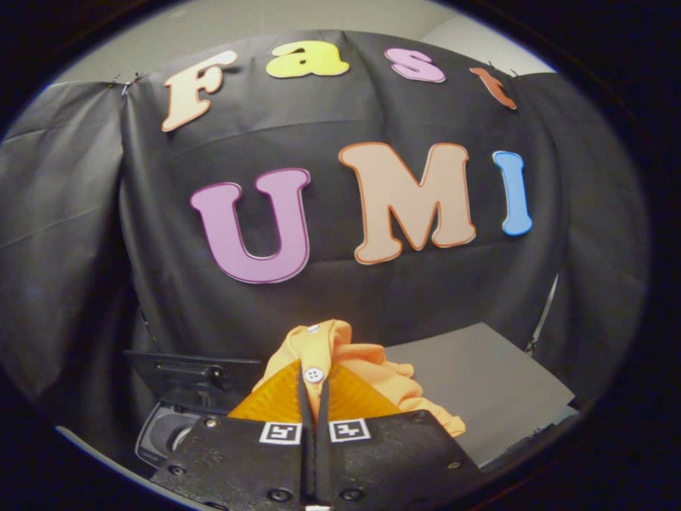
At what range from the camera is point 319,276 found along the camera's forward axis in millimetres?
530

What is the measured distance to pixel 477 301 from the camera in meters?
0.60

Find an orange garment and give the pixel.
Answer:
[353,358]

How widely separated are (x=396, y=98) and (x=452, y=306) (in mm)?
660

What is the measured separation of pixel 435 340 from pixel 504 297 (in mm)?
302

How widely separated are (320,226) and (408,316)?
1.151 ft

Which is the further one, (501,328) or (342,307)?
(501,328)

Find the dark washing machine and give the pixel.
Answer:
[169,429]

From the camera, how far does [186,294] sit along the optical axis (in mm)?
531

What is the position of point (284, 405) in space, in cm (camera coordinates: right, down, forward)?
(-2.2, 7.4, 7.8)

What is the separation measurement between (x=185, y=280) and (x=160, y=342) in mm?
247

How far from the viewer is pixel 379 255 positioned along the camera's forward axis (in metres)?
0.53

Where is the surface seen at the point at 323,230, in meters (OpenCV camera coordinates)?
(-0.036, -0.063, 0.504)

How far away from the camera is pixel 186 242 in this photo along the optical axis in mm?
509

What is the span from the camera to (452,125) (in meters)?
0.48

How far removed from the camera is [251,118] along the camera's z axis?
43.7 cm

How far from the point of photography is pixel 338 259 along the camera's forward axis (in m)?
0.52

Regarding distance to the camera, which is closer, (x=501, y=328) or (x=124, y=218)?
(x=124, y=218)
